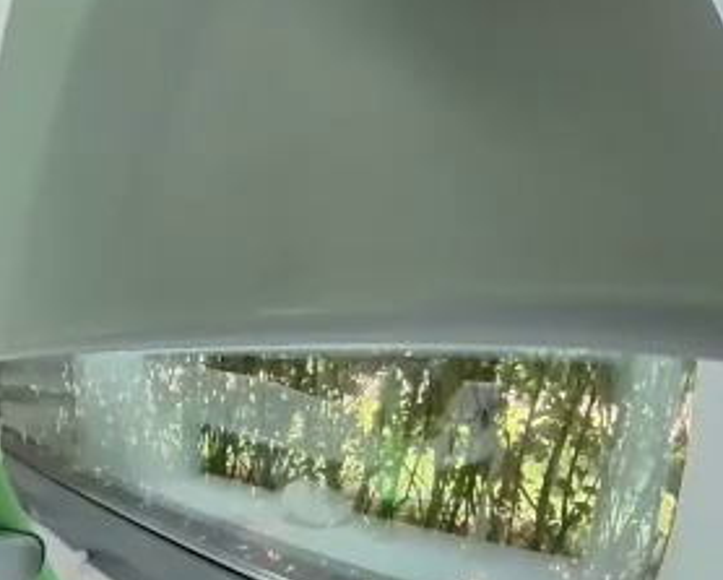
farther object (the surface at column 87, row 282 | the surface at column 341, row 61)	surface at column 87, row 282
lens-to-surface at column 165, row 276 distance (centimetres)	21.0
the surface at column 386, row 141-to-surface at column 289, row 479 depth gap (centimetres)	45.7
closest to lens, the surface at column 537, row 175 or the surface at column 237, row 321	surface at column 537, row 175
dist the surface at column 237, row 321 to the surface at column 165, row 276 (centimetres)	6.6
